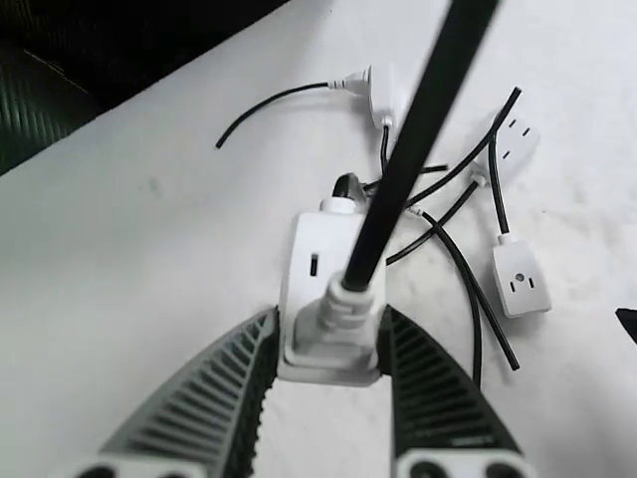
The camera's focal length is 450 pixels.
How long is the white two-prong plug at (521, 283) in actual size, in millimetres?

57 mm

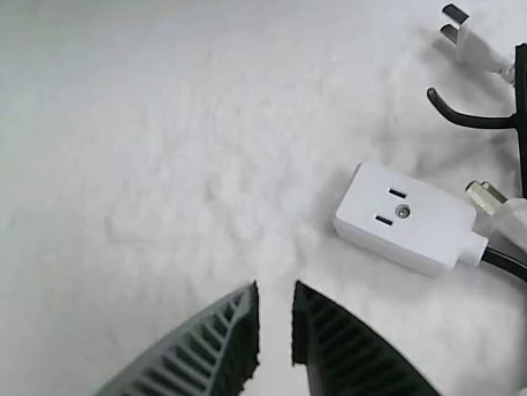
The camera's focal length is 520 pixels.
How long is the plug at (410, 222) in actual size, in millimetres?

55 mm

